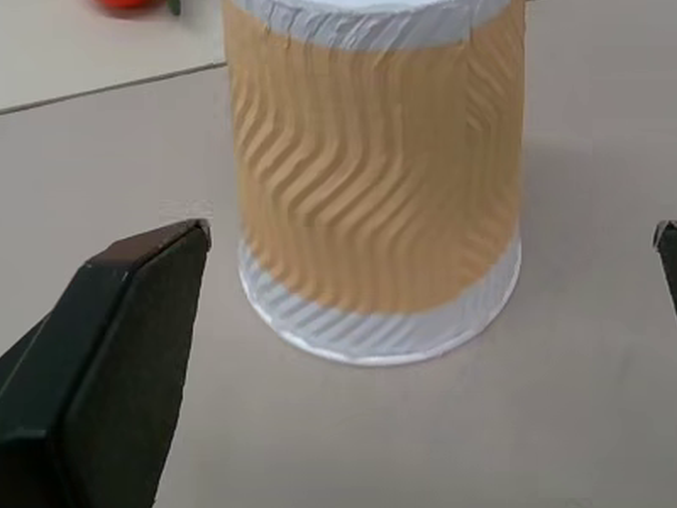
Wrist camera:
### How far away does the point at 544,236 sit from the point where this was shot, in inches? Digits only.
7.0

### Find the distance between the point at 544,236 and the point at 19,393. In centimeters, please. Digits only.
14.4

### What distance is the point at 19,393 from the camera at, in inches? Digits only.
2.5

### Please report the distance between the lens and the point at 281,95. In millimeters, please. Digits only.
118

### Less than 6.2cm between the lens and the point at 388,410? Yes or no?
No.

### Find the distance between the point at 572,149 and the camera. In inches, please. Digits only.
7.8

